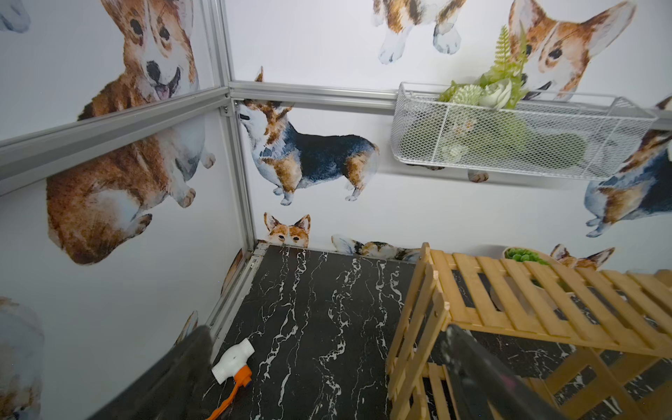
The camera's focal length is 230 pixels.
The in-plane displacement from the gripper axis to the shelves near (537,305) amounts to 22.3 centimeters right and 11.4 centimeters down.
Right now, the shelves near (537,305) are 27.5 centimeters from the gripper tips.
